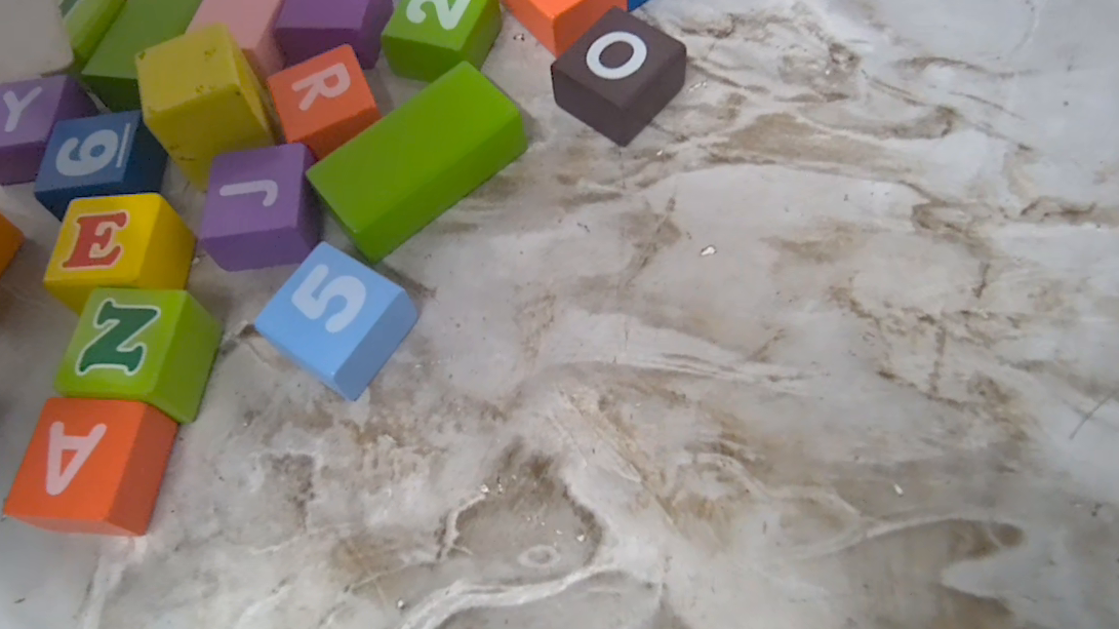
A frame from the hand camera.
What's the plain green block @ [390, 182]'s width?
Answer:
about 3.1 centimeters
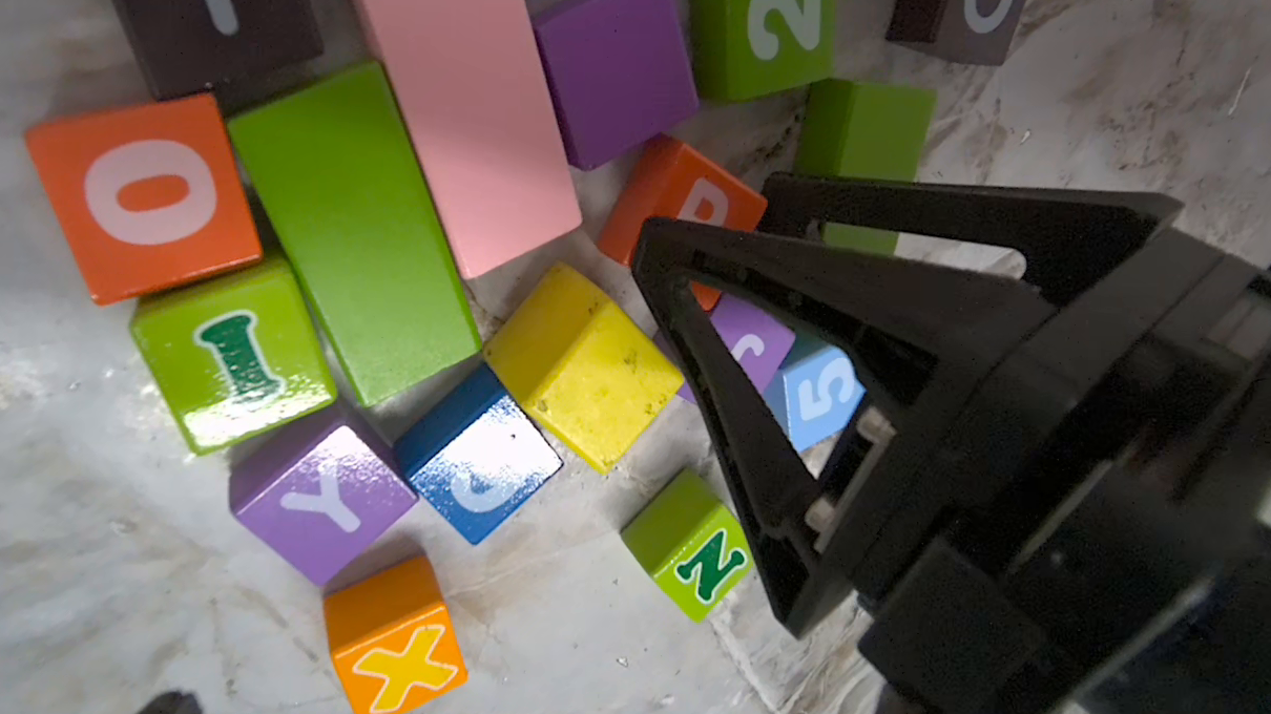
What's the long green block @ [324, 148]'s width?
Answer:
about 2.8 centimeters
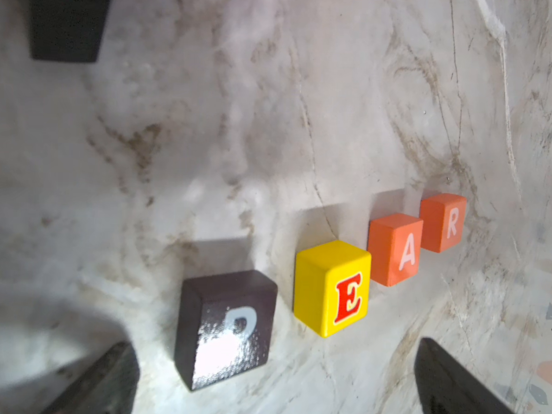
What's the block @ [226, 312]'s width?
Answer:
about 3.2 centimeters
